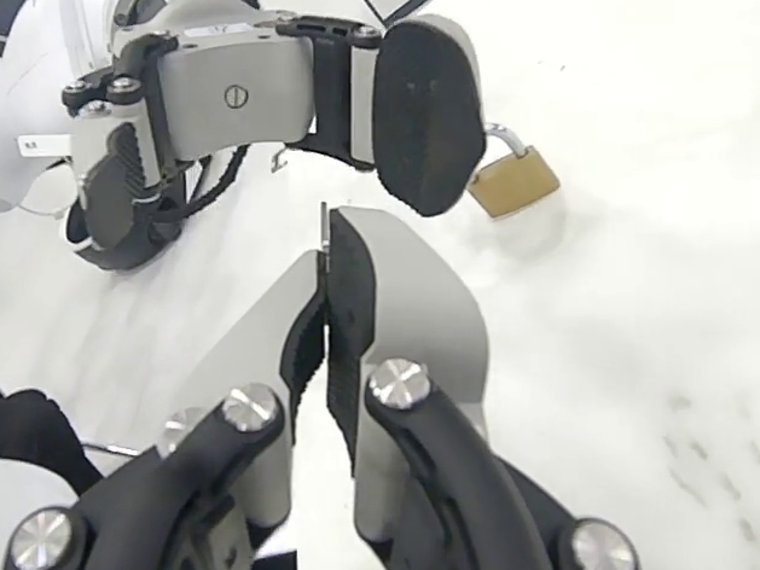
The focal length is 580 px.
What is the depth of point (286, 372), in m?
0.10
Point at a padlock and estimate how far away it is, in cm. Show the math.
Position in the image: (515, 181)
Edge pixels: (471, 195), (534, 147)
Apparent span = √((534 − 471)² + (195 − 147)²) = 79 px
True span ≈ 4.3 cm
Depth = focal length × true span ÷ apparent span = 580 × 4.3 ÷ 79 = 31.6 cm
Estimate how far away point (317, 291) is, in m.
0.11
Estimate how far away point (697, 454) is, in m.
0.21
